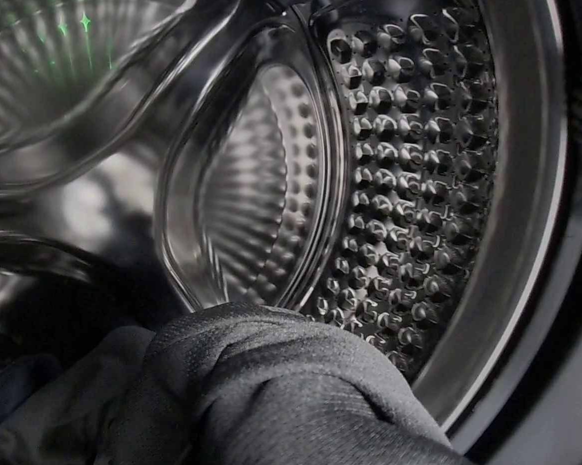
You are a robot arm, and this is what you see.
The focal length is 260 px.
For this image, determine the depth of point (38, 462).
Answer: 5.2 centimetres
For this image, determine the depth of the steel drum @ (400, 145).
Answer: 24.9 centimetres
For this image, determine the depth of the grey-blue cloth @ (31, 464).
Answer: 4.9 centimetres
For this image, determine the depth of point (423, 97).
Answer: 21.2 centimetres
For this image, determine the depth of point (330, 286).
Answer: 33.2 centimetres
